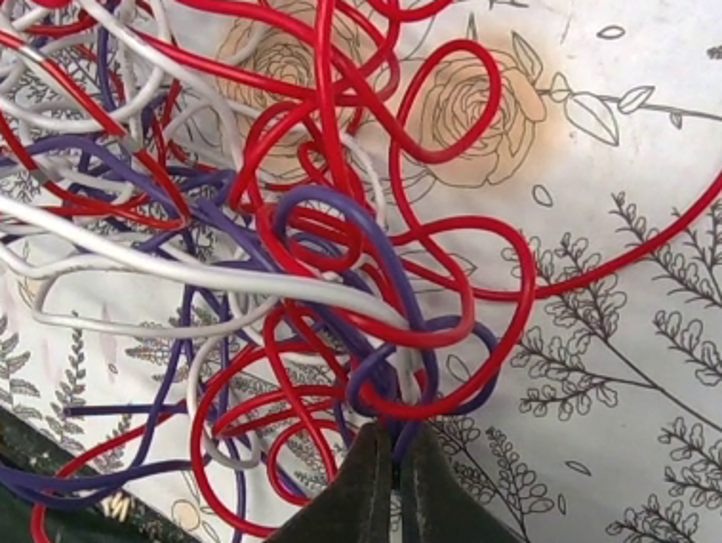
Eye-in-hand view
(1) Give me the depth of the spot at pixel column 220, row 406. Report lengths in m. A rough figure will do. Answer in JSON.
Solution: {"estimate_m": 0.17}
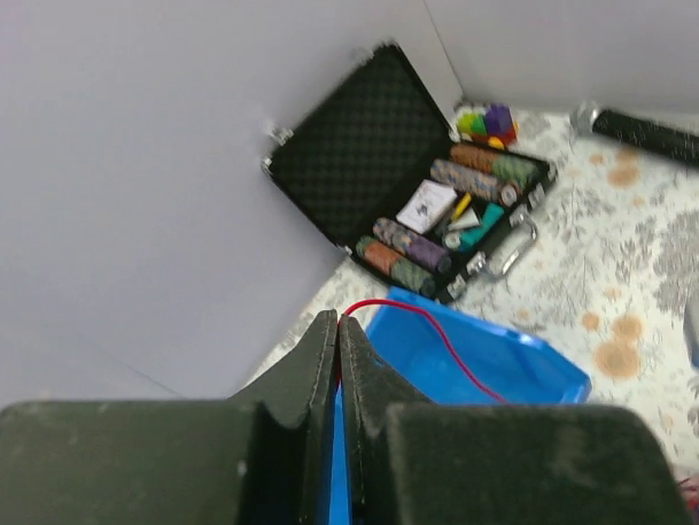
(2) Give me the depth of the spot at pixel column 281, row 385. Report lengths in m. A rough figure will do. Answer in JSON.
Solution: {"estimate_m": 0.08}
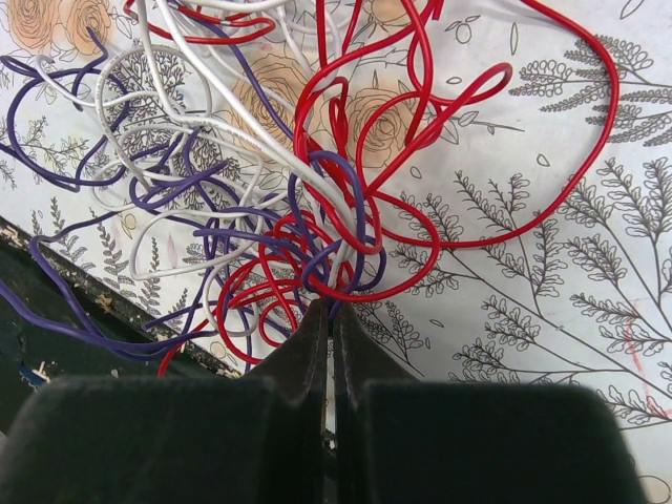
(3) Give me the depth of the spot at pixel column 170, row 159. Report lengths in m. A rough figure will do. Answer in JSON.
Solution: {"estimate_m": 0.18}
